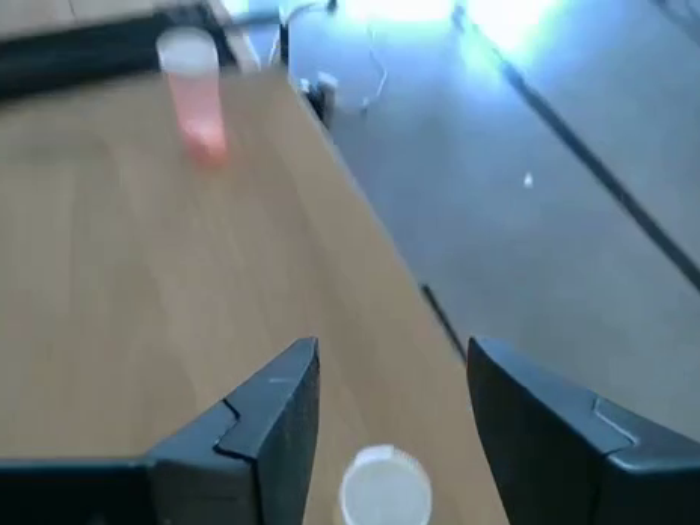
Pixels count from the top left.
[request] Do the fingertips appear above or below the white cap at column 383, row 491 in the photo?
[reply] above
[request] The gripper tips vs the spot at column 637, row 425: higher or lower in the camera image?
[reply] higher
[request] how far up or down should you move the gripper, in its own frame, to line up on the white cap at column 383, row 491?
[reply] down 2.1 in
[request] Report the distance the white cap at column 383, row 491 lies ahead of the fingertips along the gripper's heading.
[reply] 0.5 in
